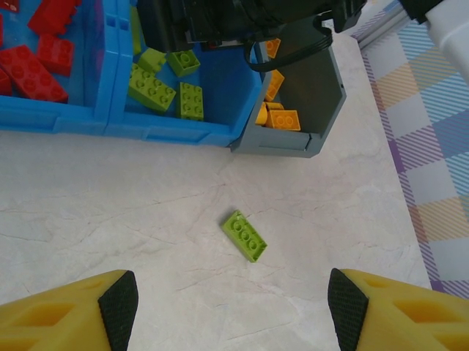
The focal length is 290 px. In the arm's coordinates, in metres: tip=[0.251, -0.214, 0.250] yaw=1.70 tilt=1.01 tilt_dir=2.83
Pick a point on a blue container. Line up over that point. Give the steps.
Blue container: pixel (93, 33)
Where the gripper would land: (94, 297)
Gap right in the picture ≈ -0.055 m
Gap up in the picture ≈ 0.237 m
Picture right, in the arm's axes = (cos(yaw), sin(yaw)) = (cos(1.70), sin(1.70)) = (-0.129, 0.992)
Picture up, in the arm's axes = (-sin(yaw), cos(yaw)) = (-0.992, -0.129)
Move = gap right * picture right + gap up * picture up = -0.055 * (-0.129, 0.992) + 0.237 * (-0.992, -0.129) = (-0.228, -0.085) m
Goal = tip + move = (0.251, -0.214) + (-0.228, -0.085) = (0.023, -0.299) m
Length of the move = sqrt((-0.228)^2 + (-0.085)^2) = 0.243 m
Already lined up (within 0.02 m)? 0.243 >= 0.02, so no
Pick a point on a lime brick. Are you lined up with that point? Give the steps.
Lime brick: pixel (149, 91)
Where the gripper would land: (94, 297)
Gap right in the picture ≈ 0.015 m
Gap up in the picture ≈ 0.224 m
Picture right, in the arm's axes = (cos(yaw), sin(yaw)) = (cos(1.70), sin(1.70)) = (-0.129, 0.992)
Picture up, in the arm's axes = (-sin(yaw), cos(yaw)) = (-0.992, -0.129)
Move = gap right * picture right + gap up * picture up = 0.015 * (-0.129, 0.992) + 0.224 * (-0.992, -0.129) = (-0.224, -0.014) m
Goal = tip + move = (0.251, -0.214) + (-0.224, -0.014) = (0.027, -0.228) m
Length of the move = sqrt((-0.224)^2 + (-0.014)^2) = 0.224 m
Lined up (within 0.02 m)? 0.224 >= 0.02, so no
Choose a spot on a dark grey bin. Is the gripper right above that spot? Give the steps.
Dark grey bin: pixel (311, 89)
Where the gripper would land: (94, 297)
Gap right in the picture ≈ 0.244 m
Gap up in the picture ≈ 0.295 m
Picture right, in the arm's axes = (cos(yaw), sin(yaw)) = (cos(1.70), sin(1.70)) = (-0.129, 0.992)
Picture up, in the arm's axes = (-sin(yaw), cos(yaw)) = (-0.992, -0.129)
Move = gap right * picture right + gap up * picture up = 0.244 * (-0.129, 0.992) + 0.295 * (-0.992, -0.129) = (-0.324, 0.204) m
Goal = tip + move = (0.251, -0.214) + (-0.324, 0.204) = (-0.073, -0.010) m
Length of the move = sqrt((-0.324)^2 + 0.204^2) = 0.383 m
Lined up (within 0.02 m)? 0.383 >= 0.02, so no
